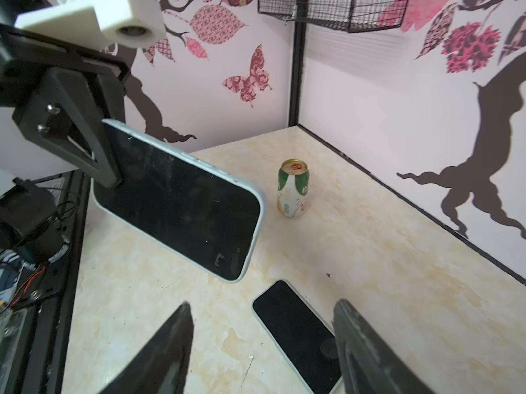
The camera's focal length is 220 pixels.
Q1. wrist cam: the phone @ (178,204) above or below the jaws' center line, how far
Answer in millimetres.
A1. up by 5 mm

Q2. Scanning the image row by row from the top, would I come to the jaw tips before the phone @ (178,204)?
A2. no

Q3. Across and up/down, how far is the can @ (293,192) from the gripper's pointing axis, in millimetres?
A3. right by 57 mm / down by 121 mm

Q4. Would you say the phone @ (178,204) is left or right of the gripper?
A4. left

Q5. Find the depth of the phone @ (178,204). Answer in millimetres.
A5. 166 mm

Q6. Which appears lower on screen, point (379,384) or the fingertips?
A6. point (379,384)

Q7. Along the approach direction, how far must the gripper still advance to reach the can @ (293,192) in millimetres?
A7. 344 mm

